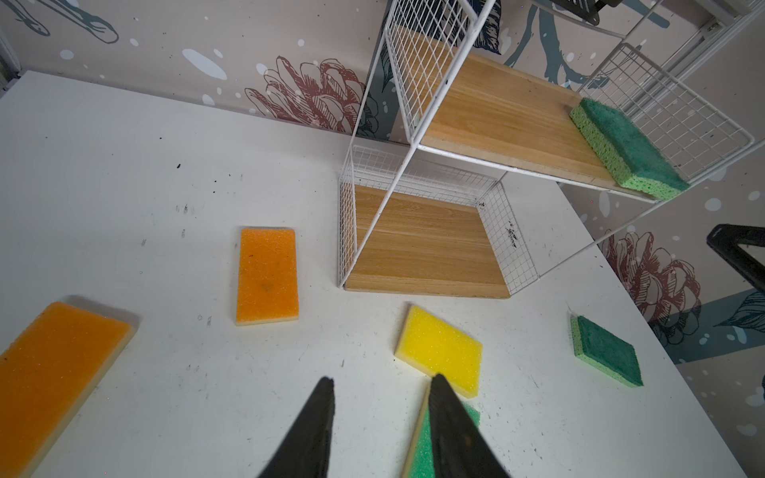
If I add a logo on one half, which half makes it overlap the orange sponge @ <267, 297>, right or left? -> left
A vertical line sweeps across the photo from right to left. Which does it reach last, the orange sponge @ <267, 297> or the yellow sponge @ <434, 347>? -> the orange sponge
